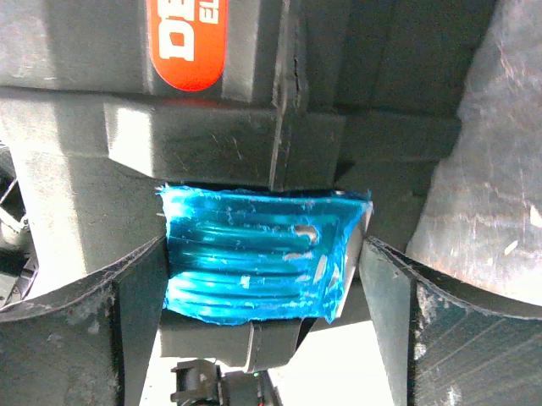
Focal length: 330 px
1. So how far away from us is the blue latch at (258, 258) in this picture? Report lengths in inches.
around 5.3 inches
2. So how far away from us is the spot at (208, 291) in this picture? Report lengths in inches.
around 5.3 inches
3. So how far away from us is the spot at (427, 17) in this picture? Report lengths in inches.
around 5.6 inches
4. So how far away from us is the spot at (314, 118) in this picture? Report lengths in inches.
around 4.5 inches
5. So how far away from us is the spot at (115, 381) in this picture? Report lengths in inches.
around 3.7 inches
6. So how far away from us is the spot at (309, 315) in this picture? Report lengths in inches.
around 5.7 inches
